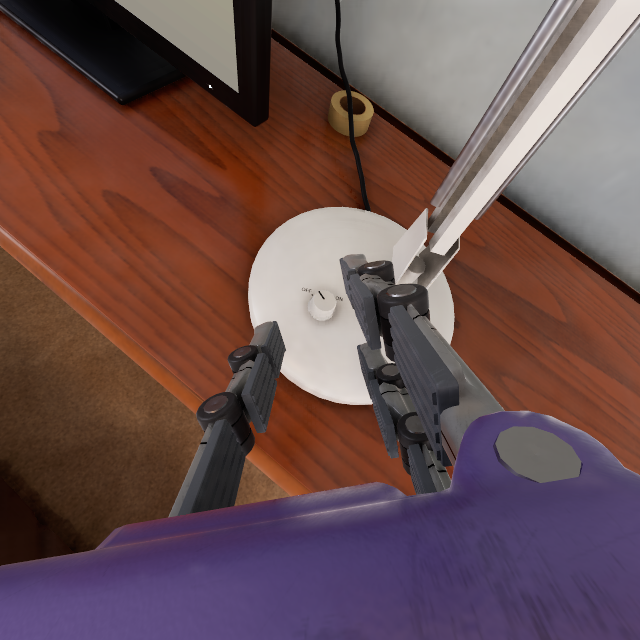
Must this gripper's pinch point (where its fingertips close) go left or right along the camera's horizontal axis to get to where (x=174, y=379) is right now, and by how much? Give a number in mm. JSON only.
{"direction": "left", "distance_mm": 123}

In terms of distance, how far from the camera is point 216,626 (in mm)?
23

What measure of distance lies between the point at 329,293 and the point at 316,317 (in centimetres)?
2.3

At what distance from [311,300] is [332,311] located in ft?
0.066

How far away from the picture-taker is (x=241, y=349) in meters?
0.135

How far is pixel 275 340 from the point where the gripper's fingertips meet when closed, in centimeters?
2.3

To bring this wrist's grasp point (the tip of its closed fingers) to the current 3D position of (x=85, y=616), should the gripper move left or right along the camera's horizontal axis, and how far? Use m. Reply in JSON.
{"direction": "left", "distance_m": 0.019}

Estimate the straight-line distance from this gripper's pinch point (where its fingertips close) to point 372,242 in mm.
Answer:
178

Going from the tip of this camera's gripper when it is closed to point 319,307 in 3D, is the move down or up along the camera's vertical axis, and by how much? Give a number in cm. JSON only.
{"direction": "up", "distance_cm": 2.3}

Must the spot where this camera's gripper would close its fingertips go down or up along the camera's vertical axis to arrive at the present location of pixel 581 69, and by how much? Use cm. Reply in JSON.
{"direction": "up", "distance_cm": 11.1}

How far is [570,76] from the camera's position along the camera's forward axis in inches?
4.41

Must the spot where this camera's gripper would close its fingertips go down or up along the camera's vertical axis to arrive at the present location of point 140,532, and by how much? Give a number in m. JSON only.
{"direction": "down", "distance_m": 0.017}

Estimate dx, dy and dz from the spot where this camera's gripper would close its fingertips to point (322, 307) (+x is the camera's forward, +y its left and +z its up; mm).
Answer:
(85, -4, 23)

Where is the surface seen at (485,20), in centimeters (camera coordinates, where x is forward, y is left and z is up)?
(32.1, -19.0, 34.3)

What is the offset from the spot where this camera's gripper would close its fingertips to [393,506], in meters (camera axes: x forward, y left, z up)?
(-0.117, -0.009, -0.007)

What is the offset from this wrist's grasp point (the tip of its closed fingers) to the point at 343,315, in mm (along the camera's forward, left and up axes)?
(105, -23, 17)

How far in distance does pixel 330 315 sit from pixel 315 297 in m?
0.022

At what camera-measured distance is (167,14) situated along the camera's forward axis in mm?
271

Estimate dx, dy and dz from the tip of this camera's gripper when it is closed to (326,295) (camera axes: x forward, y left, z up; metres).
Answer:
(0.090, -0.007, 0.033)

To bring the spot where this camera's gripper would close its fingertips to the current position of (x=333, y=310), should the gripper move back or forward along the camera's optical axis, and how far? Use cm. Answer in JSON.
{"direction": "forward", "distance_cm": 9.2}
